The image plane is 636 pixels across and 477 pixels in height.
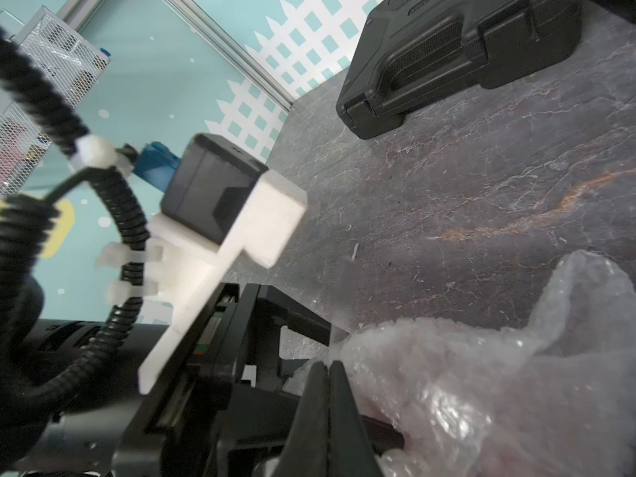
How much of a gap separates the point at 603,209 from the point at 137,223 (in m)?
0.255

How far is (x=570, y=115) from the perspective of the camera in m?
0.192

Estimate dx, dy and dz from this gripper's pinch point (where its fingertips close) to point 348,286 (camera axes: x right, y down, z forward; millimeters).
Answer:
(30, 2, 213)

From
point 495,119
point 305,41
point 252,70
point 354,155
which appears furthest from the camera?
point 252,70

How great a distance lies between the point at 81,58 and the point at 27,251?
54.8 centimetres

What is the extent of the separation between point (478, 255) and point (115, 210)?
0.758 ft

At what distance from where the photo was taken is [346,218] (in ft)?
1.206

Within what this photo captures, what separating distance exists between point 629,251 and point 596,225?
22 mm

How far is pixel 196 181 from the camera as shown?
3.89 inches

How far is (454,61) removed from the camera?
0.809ft

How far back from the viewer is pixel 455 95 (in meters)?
0.288

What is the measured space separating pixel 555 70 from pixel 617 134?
0.083 m

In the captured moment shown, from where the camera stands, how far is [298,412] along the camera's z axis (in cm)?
7.2

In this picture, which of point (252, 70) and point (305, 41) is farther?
point (252, 70)

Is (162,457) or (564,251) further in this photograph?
(564,251)

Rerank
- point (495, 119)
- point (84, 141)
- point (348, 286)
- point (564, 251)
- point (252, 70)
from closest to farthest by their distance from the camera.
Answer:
point (84, 141)
point (564, 251)
point (495, 119)
point (348, 286)
point (252, 70)

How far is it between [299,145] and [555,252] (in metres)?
0.510

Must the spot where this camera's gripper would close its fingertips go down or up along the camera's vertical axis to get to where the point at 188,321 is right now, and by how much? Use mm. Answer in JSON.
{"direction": "up", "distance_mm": 19}

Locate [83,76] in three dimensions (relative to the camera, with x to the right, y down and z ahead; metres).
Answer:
(-0.375, -0.243, 0.439)

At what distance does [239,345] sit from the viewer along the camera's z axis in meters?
0.124

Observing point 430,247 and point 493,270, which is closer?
point 493,270

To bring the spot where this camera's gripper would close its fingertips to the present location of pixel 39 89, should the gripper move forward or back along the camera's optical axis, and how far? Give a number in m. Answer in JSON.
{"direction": "back", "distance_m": 0.018}

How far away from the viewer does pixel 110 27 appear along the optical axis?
0.561 m

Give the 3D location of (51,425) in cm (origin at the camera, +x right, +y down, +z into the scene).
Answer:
(-10.1, 6.7, 10.8)

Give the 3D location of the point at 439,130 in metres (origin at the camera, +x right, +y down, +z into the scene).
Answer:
(0.137, -0.113, 0.290)

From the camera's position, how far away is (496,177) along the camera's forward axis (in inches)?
8.69

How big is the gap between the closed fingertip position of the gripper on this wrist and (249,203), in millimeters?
68
